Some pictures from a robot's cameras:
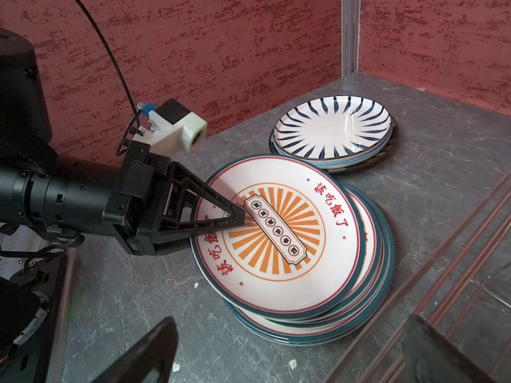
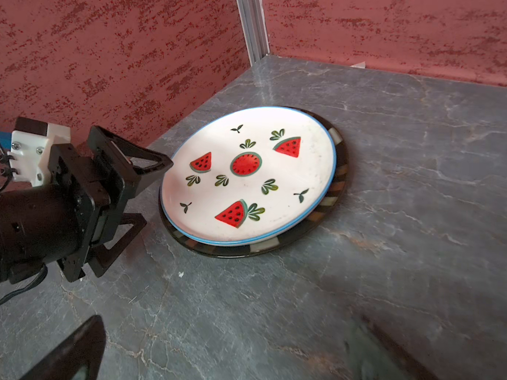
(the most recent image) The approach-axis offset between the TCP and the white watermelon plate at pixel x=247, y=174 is 204 mm.
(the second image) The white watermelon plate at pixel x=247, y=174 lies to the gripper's right.
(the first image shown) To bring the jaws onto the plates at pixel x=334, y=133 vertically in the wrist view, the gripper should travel 2 mm up.
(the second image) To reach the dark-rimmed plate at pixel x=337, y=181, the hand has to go right.
